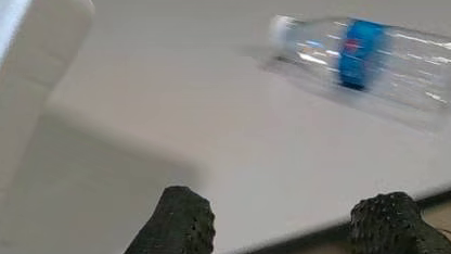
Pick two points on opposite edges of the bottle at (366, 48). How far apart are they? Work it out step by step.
Physical span ≈ 4.7 cm
Edge pixels: (357, 89), (373, 23)
Span in the image = sqrt((373 - 357)^2 + (89 - 23)^2) = 68 px
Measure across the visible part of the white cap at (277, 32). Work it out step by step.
Physical span ≈ 2.4 cm
Edge pixels: (272, 43), (286, 16)
Span in the image = sqrt((286 - 272)^2 + (43 - 16)^2) = 30 px
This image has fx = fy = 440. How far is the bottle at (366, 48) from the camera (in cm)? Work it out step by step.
Depth = focal length * physical span / span in the image = 440 * 4.7 / 68 = 30.4 cm
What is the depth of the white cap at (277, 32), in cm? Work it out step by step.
Depth = focal length * physical span / span in the image = 440 * 2.4 / 30 = 35.2 cm
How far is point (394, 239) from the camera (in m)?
0.083
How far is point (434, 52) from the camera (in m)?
0.310
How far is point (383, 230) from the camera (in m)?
0.088
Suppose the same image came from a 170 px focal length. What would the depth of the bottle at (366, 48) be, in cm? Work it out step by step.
Depth = focal length * physical span / span in the image = 170 * 4.7 / 68 = 11.8 cm
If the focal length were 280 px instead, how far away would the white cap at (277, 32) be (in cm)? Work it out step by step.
Depth = focal length * physical span / span in the image = 280 * 2.4 / 30 = 22.4 cm
